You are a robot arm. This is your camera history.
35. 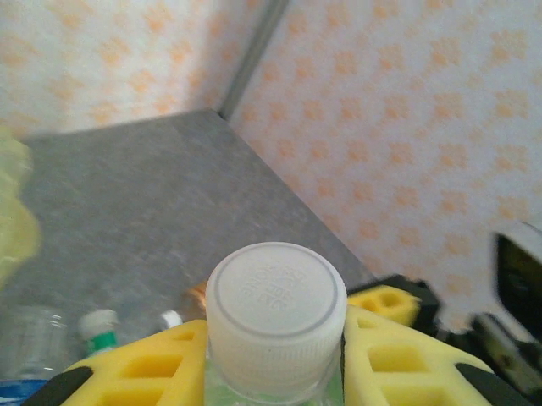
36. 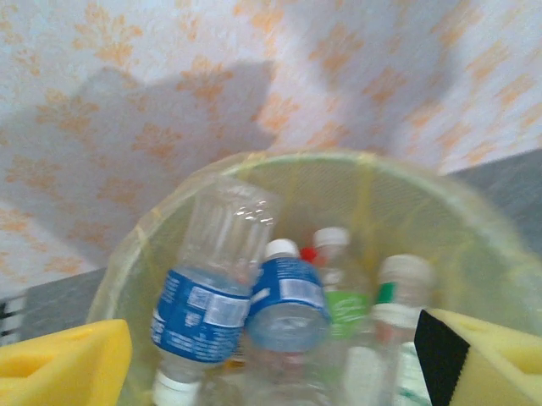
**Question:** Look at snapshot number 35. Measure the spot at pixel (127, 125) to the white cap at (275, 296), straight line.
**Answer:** Best guess: 698 mm.

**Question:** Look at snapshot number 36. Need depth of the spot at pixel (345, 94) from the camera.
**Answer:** 405 mm or so.

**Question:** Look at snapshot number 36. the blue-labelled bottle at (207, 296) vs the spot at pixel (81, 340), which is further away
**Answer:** It would be the blue-labelled bottle at (207, 296).

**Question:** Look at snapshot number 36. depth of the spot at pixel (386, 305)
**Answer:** The depth is 255 mm.

